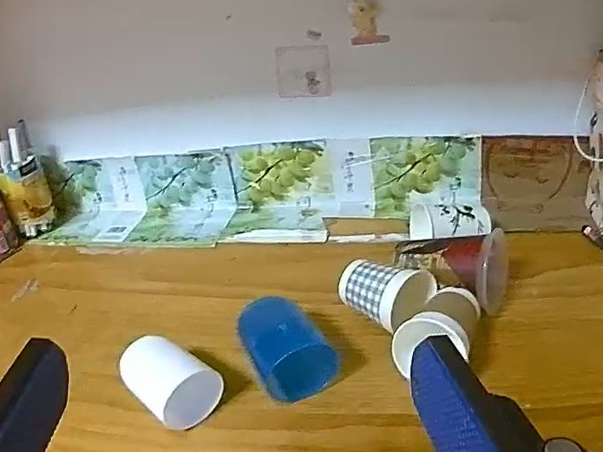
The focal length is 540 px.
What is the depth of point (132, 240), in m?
0.795
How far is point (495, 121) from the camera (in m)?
0.653
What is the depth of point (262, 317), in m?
0.499
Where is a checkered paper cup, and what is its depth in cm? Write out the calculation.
Location: (375, 291)
Edges: (368, 317), (397, 268)
Size in the image = √((397 − 368)² + (317 − 268)²) = 57 px
Real size ≈ 5.6 cm
Distance = focal length × real size ÷ size in the image = 540 × 5.6 ÷ 57 = 53.1 cm
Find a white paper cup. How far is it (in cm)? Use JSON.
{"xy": [168, 381], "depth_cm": 43.9}
